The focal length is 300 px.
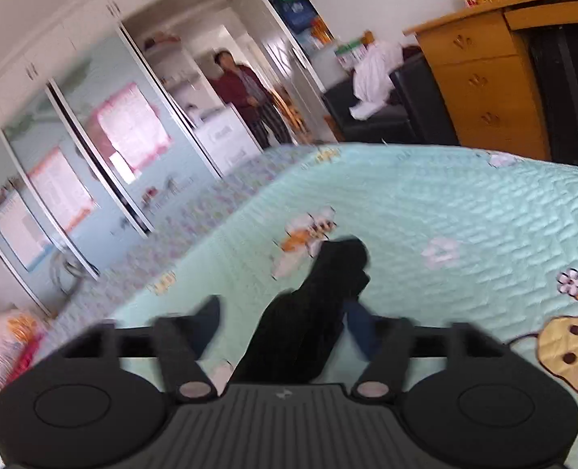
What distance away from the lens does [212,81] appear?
2463 mm

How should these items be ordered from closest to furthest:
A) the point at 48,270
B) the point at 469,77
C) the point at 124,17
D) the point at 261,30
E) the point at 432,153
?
the point at 432,153 → the point at 469,77 → the point at 124,17 → the point at 48,270 → the point at 261,30

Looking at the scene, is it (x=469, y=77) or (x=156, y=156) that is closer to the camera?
(x=469, y=77)

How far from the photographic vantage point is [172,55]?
7.305ft

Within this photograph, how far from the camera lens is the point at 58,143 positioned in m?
1.806

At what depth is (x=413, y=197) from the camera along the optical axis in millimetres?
434

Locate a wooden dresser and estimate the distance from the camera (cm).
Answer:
(483, 71), 74.9 cm

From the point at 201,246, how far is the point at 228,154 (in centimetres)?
166.0

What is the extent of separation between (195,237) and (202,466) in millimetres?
939

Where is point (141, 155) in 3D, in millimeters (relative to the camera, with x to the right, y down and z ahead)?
(-1145, -610, 2087)

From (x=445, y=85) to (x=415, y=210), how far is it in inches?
34.43

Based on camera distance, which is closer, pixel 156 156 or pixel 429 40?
pixel 429 40

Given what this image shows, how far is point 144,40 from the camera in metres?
1.962

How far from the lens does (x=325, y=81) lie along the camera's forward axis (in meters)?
2.254

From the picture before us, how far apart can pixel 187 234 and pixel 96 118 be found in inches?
66.29

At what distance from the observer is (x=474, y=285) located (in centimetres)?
25.6

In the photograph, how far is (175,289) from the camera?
68.6 cm

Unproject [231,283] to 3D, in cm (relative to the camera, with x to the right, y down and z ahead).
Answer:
(-10.7, 9.3, 55.4)
